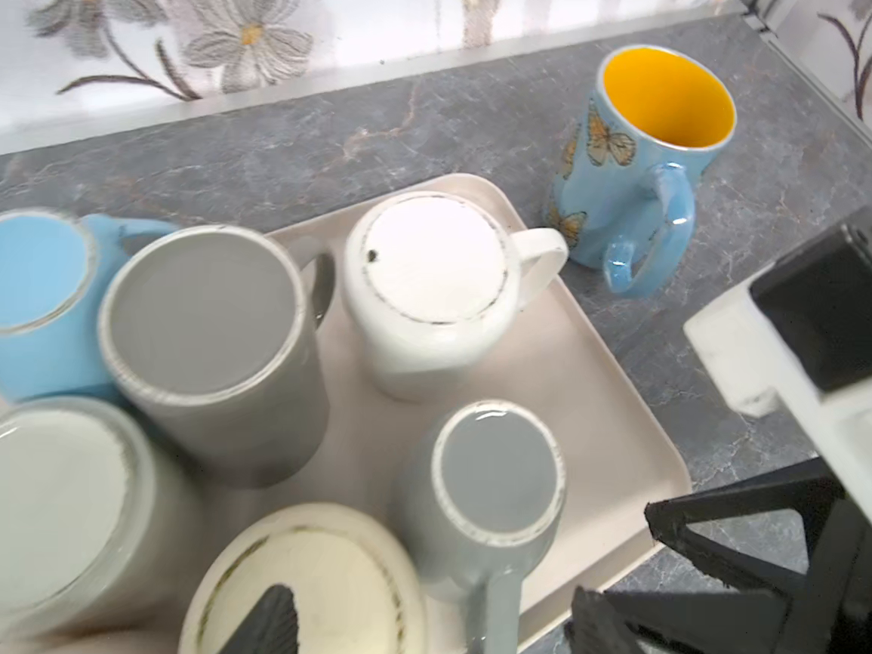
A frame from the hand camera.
Name the object, the white mug at (433, 292) or the tall grey mug at (214, 345), that is farther from the gripper's fingertips. the white mug
where is the tall grey mug at (214, 345) relative to the light blue mug at (18, 300) in camera left/right, up/down, forward/back terms? 8cm to the right, 2cm down and 1cm back
